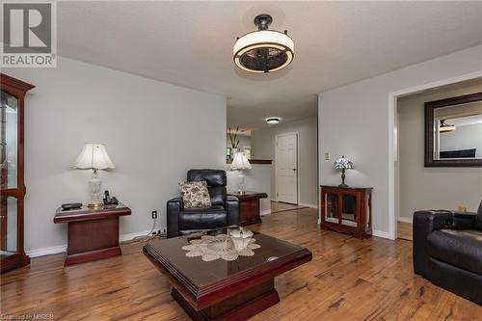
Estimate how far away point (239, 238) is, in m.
2.035
